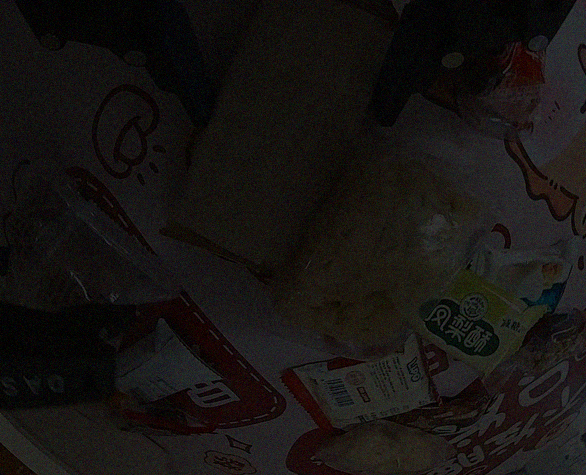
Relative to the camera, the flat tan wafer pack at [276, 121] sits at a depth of 0.103 meters.
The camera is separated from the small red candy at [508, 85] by 0.081 meters.
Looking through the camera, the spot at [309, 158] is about 0.108 meters away.
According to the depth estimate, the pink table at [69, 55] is 0.111 meters from the camera.
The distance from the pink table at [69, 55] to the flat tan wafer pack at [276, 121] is 0.125 meters.
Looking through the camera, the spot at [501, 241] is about 0.135 meters away.
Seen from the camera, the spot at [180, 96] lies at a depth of 0.086 meters.
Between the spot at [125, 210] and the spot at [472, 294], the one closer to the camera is the spot at [472, 294].
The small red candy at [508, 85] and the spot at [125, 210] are 0.178 meters apart.
